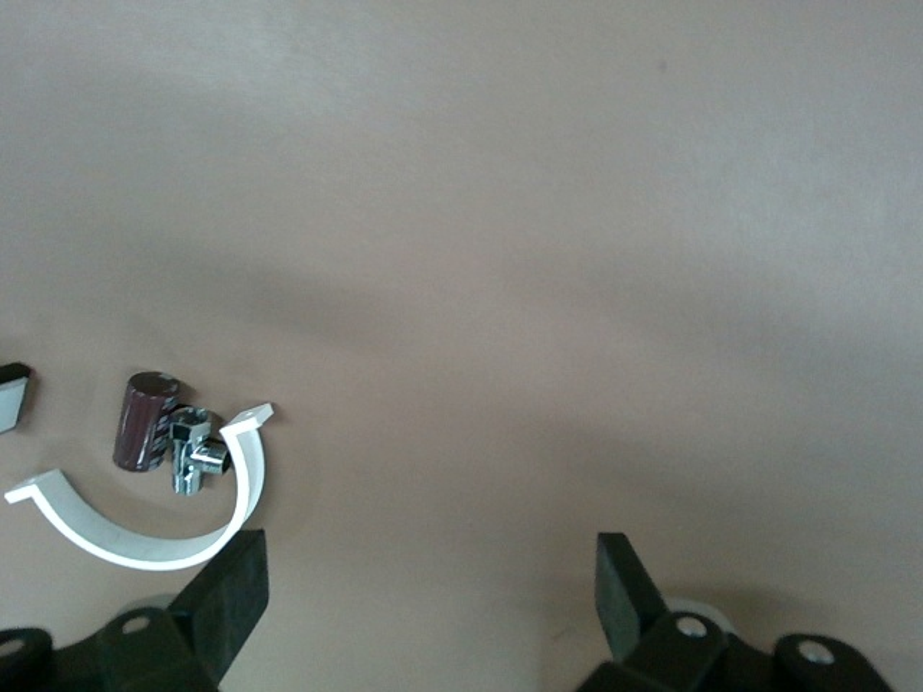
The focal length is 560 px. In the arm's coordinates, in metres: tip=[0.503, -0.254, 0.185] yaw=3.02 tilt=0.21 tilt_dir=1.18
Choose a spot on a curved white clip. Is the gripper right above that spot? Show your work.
Curved white clip: at (160, 551)
Where the gripper would land: (466, 362)
Error right in the picture ≈ -0.222 m
Error up in the picture ≈ -0.142 m
Picture right, in the arm's axes = (cos(yaw), sin(yaw)) = (cos(3.02), sin(3.02)) = (-0.993, 0.121)
Picture up, in the arm's axes = (-sin(yaw), cos(yaw)) = (-0.121, -0.993)
Move = error right × picture right + error up × picture up = -0.222 × (-0.993, 0.121) + (-0.142) × (-0.121, -0.993) = (0.238, 0.114) m
Target = tip + move = (0.503, -0.254) + (0.238, 0.114) = (0.741, -0.140) m
Distance to move = √(0.238² + 0.114²) = 0.264 m
Lined up (within 0.02 m)? 0.264 ≥ 0.02, so no
